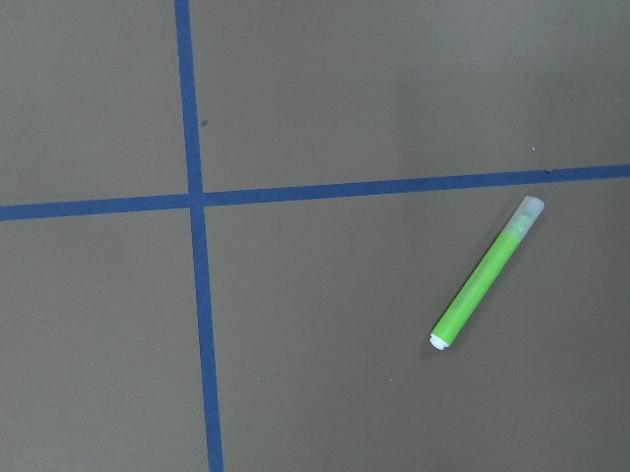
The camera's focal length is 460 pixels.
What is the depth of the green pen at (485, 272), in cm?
34.3
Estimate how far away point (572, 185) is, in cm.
35.6
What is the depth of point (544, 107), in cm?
35.5
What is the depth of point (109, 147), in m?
0.321
